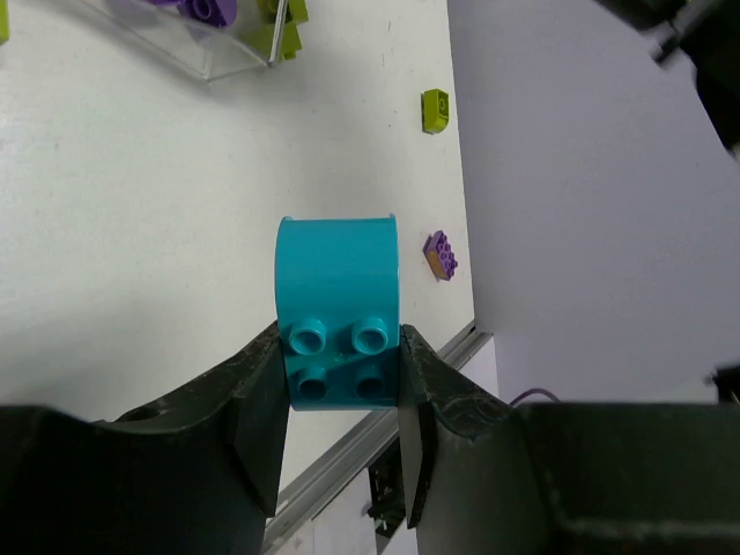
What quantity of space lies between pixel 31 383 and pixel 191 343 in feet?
0.31

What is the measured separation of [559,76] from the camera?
621 millimetres

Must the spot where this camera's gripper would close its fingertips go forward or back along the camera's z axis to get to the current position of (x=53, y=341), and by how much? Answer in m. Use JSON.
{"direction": "forward", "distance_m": 0.093}

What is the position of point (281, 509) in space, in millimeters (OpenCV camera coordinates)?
(-69, 197, 391)

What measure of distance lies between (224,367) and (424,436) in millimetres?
50

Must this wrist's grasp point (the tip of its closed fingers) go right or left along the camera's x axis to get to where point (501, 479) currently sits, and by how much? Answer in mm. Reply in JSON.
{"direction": "right", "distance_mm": 19}

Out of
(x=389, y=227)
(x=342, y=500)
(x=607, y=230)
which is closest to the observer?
(x=389, y=227)

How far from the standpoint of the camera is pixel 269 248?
0.37 meters

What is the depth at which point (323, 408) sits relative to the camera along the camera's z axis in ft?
0.44

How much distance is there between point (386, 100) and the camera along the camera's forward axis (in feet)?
1.64

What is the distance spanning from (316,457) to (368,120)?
1.115 ft

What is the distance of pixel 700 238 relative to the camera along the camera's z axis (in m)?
0.58

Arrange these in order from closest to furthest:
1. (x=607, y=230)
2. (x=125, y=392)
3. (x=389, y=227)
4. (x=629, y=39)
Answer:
(x=389, y=227) < (x=125, y=392) < (x=629, y=39) < (x=607, y=230)

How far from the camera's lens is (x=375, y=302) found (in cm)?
11.8

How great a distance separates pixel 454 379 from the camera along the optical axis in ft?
0.31

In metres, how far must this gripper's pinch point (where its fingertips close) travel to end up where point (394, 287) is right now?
0.04

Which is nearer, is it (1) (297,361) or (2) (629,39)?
(1) (297,361)

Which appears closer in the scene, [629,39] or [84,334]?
[84,334]

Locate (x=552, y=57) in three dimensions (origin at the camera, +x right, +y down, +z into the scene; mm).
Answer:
(263, -309, 619)

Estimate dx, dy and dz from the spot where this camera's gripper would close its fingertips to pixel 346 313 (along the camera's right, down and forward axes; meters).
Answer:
(0.001, -0.008, -0.030)

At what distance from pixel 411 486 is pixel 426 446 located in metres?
0.03

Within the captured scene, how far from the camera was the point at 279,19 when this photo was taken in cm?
28.5

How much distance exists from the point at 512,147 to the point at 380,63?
28.4 cm

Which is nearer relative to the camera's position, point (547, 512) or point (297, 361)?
point (547, 512)

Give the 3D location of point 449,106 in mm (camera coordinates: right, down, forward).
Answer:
(113, -224, 579)

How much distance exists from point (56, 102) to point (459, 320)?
1.841ft

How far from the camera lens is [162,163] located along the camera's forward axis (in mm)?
290
